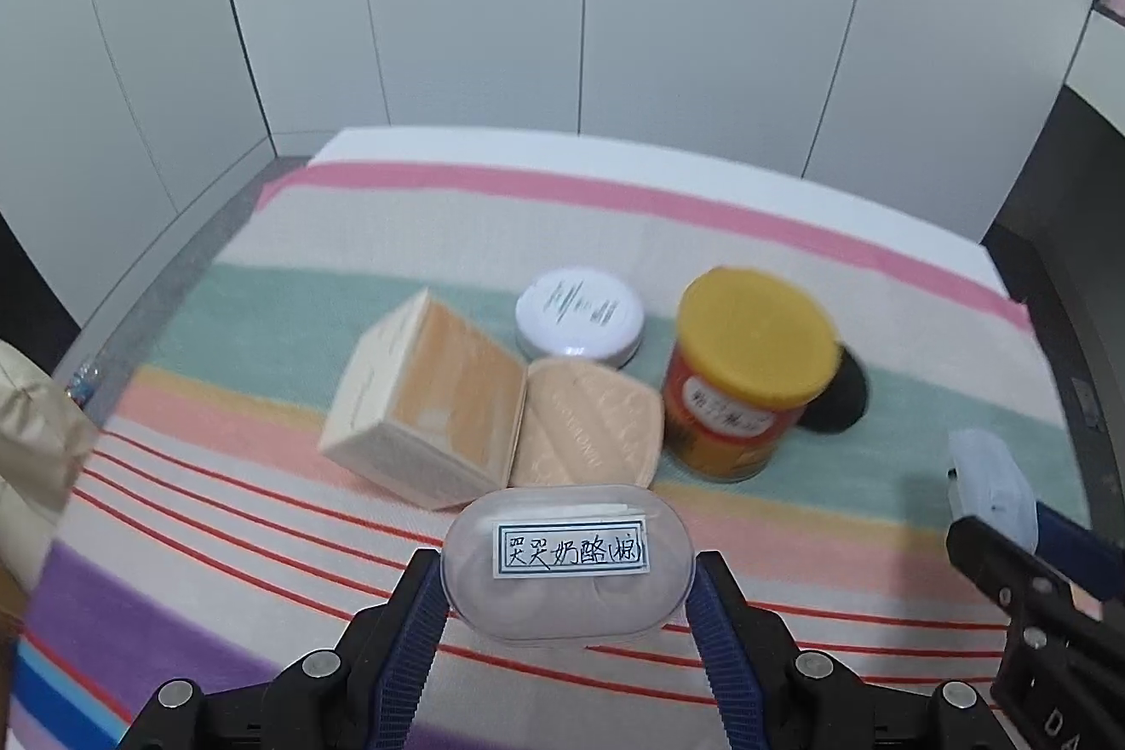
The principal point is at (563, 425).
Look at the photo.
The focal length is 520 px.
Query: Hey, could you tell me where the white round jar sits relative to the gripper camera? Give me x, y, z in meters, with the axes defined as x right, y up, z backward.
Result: 0.008, 0.049, -0.221
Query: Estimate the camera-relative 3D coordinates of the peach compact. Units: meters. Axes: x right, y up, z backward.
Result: 0.010, 0.001, -0.191
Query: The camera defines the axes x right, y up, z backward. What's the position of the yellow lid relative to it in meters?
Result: 0.056, 0.017, -0.151
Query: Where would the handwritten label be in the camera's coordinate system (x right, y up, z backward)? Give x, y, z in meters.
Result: 0.001, -0.029, -0.111
